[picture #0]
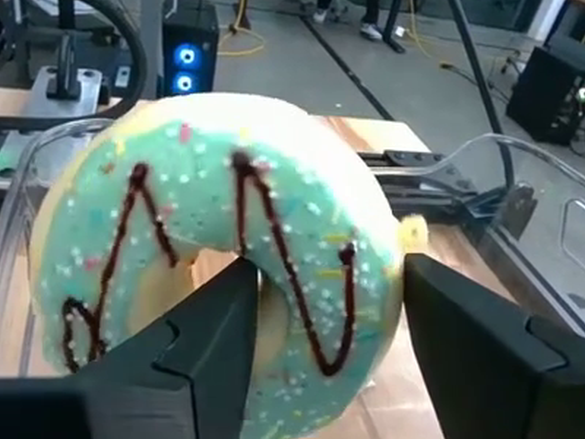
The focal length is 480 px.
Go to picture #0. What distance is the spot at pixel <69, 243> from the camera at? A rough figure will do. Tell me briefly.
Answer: 10 cm from the camera.
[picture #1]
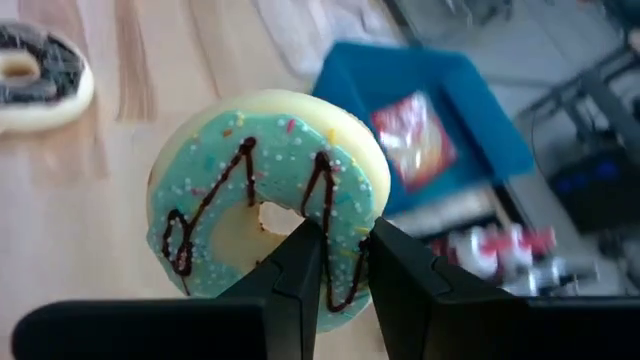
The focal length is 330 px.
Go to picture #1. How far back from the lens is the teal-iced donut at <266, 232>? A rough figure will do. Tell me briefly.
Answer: The teal-iced donut at <266, 232> sits about 10 cm away.
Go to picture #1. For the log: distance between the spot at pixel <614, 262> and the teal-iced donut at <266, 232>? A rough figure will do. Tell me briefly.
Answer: 283 cm or so.
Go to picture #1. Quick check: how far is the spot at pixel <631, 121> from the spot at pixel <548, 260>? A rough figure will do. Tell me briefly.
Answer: Around 274 cm, point to point.
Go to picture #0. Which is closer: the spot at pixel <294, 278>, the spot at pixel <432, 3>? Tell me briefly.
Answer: It's the spot at pixel <294, 278>.
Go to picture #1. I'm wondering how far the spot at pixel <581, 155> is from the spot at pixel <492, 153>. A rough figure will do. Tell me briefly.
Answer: Approximately 267 cm.
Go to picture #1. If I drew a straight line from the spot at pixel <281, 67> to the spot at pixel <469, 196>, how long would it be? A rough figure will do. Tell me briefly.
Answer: Roughly 29 cm in a straight line.
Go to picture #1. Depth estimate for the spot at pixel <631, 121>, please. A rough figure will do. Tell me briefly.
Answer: The spot at pixel <631, 121> sits about 218 cm away.
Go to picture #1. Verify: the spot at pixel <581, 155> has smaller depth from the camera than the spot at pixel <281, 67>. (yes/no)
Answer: No
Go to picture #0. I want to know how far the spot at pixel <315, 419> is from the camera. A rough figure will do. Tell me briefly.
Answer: Close to 11 cm.
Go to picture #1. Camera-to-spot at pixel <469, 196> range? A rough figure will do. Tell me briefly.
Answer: It's 43 cm away.
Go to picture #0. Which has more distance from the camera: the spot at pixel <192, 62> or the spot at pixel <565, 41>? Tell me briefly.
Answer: The spot at pixel <565, 41>, by depth.
